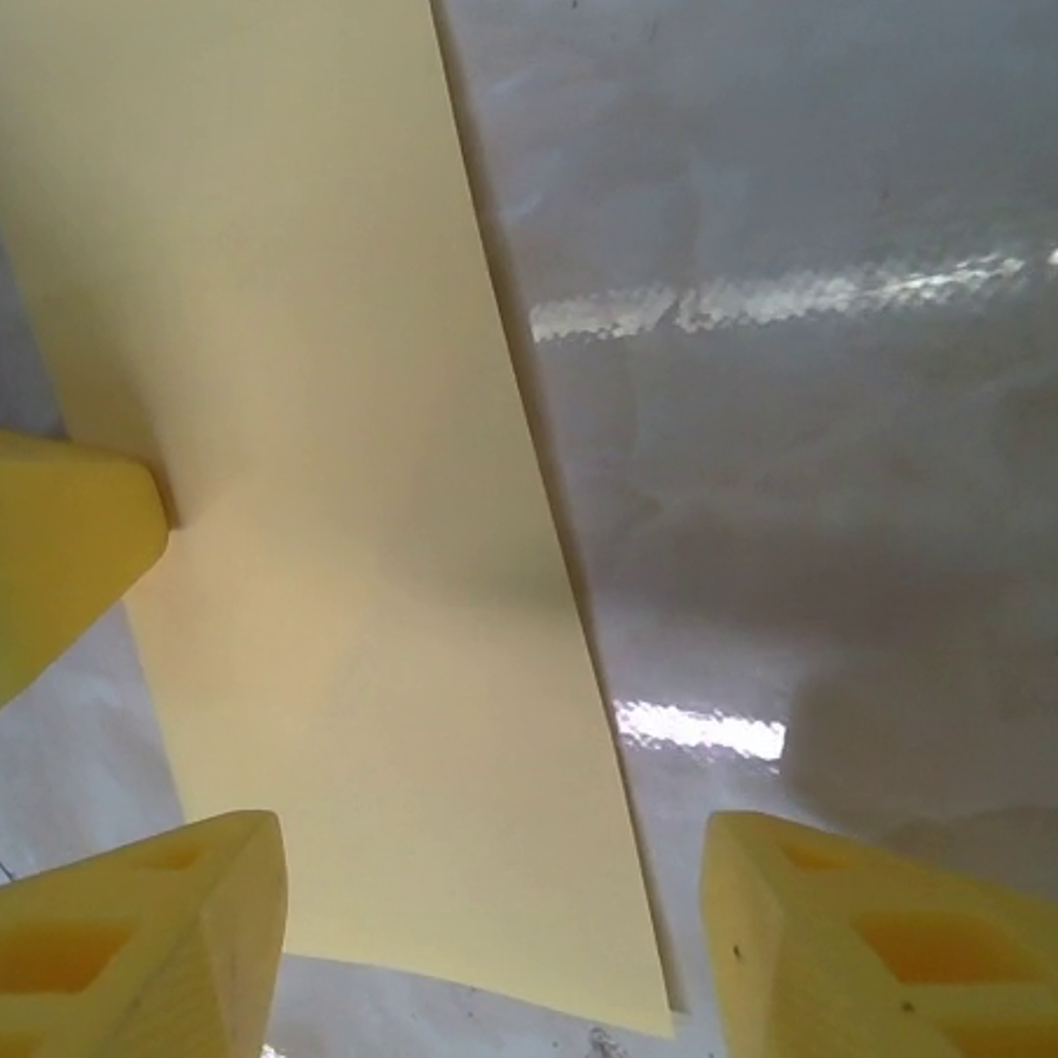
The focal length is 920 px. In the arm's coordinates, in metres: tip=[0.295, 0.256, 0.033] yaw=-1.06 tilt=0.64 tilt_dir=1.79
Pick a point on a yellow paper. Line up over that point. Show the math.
Yellow paper: pixel (211, 120)
Going straight down, the gripper lands at: (607, 752)
Gap right in the picture ≈ -0.061 m
Gap up in the picture ≈ 0.075 m
Picture right, in the arm's axes = (cos(yaw), sin(yaw)) = (cos(-1.06), sin(-1.06)) = (0.489, -0.872)
Picture up, in the arm's axes = (-sin(yaw), cos(yaw)) = (0.872, 0.489)
Move = gap right × picture right + gap up × picture up = -0.061 × (0.489, -0.872) + 0.075 × (0.872, 0.489) = (0.036, 0.090) m
Target = tip + move = (0.295, 0.256) + (0.036, 0.090) = (0.331, 0.346) m
Length of the move = √(0.036² + 0.090²) = 0.097 m
Already lined up (within 0.02 m)? 0.097 ≥ 0.02, so no
